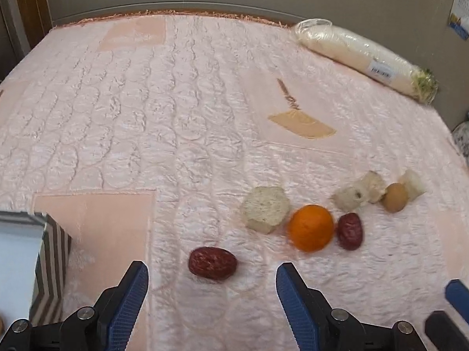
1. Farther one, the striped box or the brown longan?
the brown longan
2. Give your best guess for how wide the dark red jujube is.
20 millimetres
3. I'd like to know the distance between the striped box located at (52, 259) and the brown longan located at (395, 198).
263 millimetres
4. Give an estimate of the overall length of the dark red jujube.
29 millimetres
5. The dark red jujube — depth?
133 millimetres
